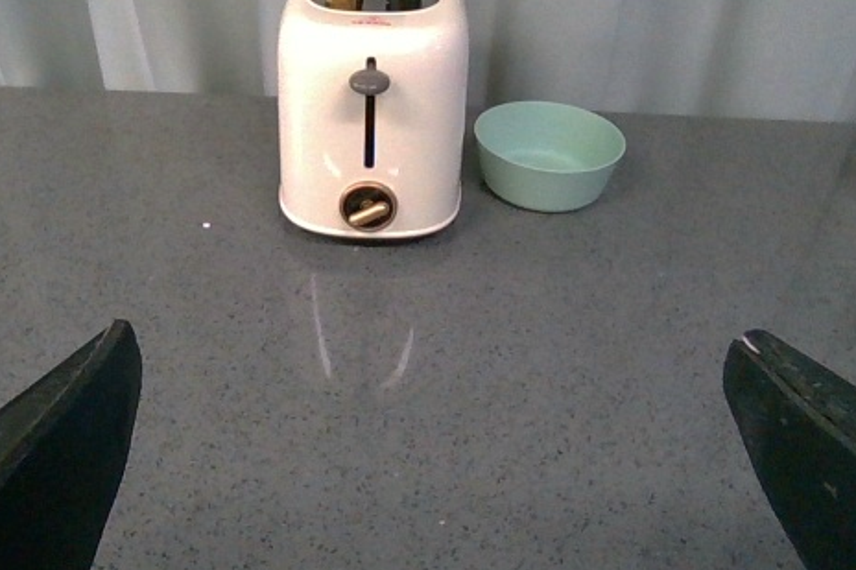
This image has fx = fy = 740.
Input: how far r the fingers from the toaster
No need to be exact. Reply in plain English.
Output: It measures 344mm.
